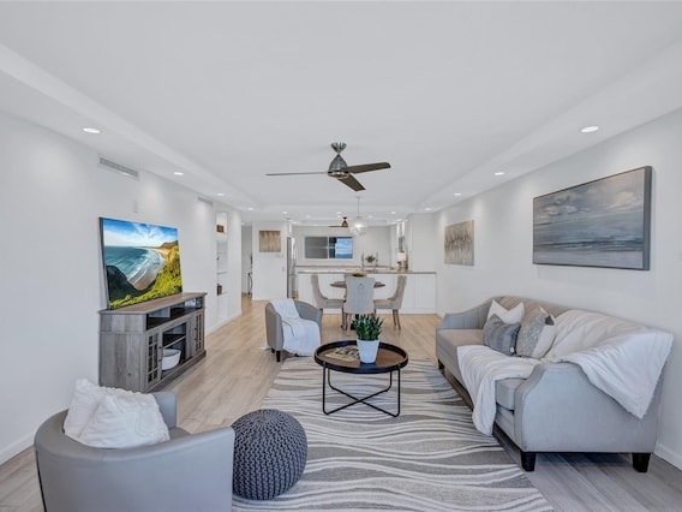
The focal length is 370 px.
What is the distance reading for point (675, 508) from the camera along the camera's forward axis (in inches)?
80.9

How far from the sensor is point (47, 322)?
2.82 meters

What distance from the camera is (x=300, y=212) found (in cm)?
843

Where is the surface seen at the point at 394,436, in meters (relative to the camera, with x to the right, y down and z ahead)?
(0.40, 1.37, 2.83)

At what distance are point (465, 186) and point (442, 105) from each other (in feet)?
9.31

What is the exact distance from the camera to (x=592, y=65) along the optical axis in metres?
2.06

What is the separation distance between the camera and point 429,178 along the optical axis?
5.20 m

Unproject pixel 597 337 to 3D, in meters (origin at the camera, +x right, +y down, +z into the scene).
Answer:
(1.86, 0.59, 2.73)

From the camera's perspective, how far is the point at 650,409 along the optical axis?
236 cm

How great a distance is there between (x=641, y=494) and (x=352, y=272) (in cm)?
612

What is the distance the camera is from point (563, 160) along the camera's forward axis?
3.66 m

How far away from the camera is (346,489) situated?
2.19 m

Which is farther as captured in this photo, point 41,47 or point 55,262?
point 55,262

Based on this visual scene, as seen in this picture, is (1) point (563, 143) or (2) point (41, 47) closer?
(2) point (41, 47)

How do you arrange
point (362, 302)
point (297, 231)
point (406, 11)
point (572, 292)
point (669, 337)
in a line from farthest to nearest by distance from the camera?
1. point (297, 231)
2. point (362, 302)
3. point (572, 292)
4. point (669, 337)
5. point (406, 11)

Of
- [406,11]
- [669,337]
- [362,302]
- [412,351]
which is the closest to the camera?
[406,11]

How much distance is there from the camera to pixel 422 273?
828 centimetres

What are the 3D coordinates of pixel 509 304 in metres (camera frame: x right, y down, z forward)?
(1.87, 0.54, 4.17)

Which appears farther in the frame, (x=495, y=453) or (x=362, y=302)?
(x=362, y=302)

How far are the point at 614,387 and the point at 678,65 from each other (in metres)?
1.81

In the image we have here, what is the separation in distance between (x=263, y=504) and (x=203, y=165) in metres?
3.57

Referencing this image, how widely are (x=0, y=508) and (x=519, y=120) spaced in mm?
4144

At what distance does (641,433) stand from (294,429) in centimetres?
217
